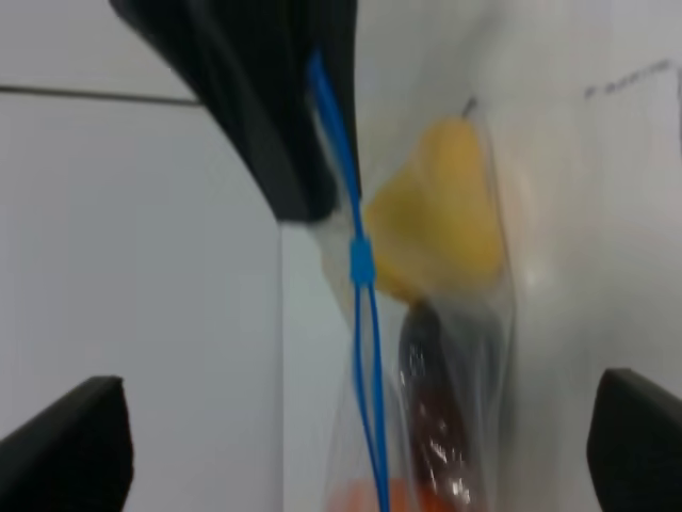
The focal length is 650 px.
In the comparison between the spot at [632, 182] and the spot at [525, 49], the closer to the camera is the spot at [632, 182].
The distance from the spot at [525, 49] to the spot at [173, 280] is 378 mm.
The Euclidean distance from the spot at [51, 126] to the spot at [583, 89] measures 436 mm.
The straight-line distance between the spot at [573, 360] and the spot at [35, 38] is 486 mm.
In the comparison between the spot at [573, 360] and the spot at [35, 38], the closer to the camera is the spot at [573, 360].
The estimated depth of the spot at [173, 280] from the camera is 571 mm.
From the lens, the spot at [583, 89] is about 267 mm away.
